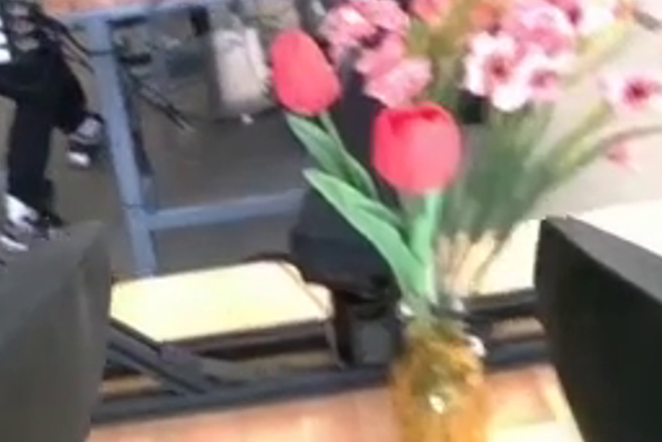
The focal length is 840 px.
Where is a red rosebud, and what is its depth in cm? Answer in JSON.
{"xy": [417, 130], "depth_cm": 42.5}
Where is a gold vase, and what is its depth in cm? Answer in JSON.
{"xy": [438, 386], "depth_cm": 54.8}
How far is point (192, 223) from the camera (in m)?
2.18
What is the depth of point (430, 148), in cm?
42.7
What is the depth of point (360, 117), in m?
0.53
